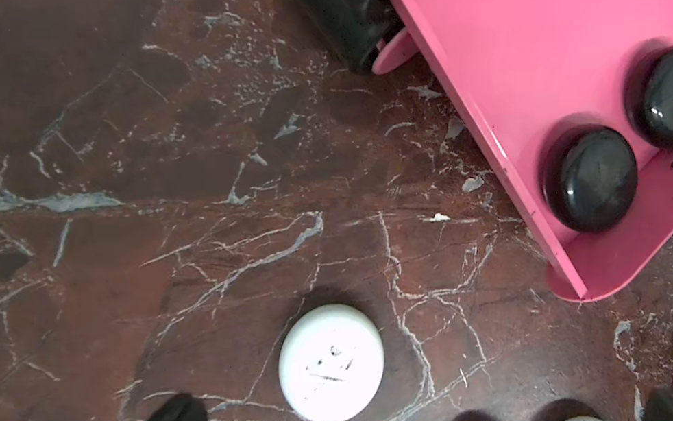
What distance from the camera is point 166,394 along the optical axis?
0.251 m

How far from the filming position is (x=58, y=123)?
0.258m

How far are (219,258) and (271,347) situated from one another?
0.049 metres

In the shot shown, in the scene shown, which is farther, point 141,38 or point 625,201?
point 141,38

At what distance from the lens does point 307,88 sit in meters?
0.256

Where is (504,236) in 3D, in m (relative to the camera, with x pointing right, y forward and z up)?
(0.095, 0.251, -0.013)

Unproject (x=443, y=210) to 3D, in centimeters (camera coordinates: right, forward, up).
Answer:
(6.0, 25.2, 0.1)

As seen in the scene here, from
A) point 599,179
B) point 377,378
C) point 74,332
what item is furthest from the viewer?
point 74,332

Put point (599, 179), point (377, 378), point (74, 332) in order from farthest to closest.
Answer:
point (74, 332) → point (377, 378) → point (599, 179)

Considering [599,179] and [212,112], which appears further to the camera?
[212,112]

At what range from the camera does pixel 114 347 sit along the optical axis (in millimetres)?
253

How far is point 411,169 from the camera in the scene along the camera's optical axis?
0.254 meters

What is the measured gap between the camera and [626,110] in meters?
0.211

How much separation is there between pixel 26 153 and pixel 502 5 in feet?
0.785

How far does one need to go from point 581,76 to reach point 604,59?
17 millimetres

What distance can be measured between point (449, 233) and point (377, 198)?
4.3 centimetres

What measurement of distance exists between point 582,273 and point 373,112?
0.133 metres

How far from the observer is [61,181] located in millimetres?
257

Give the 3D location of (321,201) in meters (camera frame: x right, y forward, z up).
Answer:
(-0.006, 0.254, 0.005)

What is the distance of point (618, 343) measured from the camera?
0.247 metres

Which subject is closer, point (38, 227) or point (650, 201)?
point (650, 201)

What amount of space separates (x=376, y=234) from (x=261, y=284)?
6.3 centimetres

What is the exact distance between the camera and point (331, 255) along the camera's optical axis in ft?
0.828
